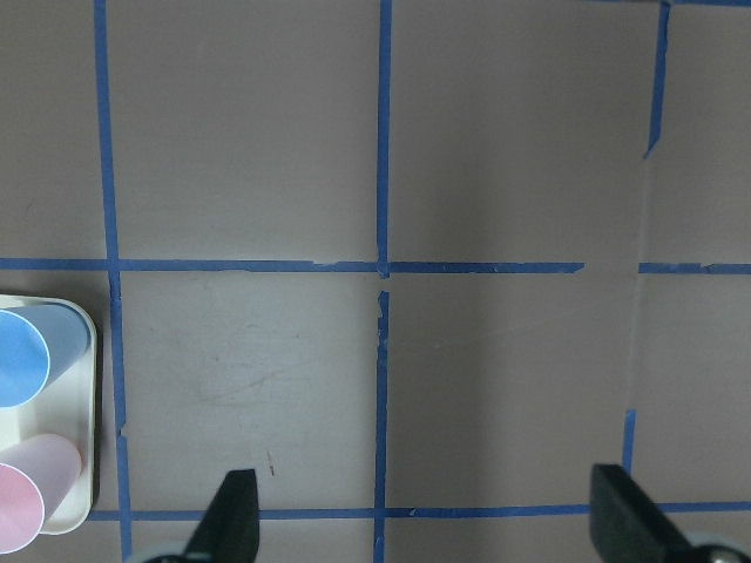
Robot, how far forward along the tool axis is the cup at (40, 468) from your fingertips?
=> Roughly 263 mm ahead of the tips.
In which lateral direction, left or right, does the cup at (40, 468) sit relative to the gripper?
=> Left, as far as I can tell.
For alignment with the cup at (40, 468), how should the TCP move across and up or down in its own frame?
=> Move 287 mm left and 122 mm down.
